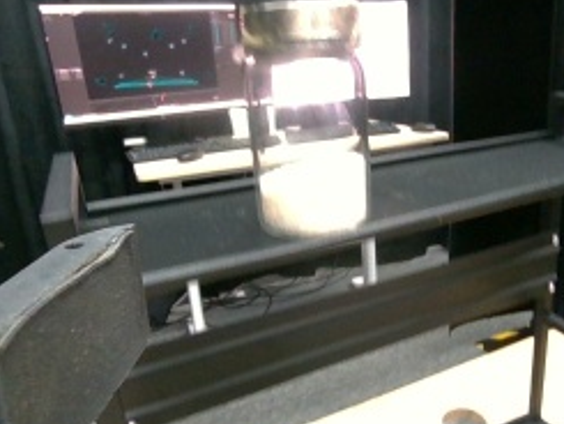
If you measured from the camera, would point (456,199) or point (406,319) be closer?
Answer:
point (456,199)
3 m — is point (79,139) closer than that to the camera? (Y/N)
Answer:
Y
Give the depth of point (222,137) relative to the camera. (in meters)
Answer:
1.93 m
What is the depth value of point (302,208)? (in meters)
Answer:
0.23 m
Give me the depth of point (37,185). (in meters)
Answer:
1.93 m
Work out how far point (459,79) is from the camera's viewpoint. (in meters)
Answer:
1.31 m
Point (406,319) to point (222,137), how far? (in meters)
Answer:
1.66 m
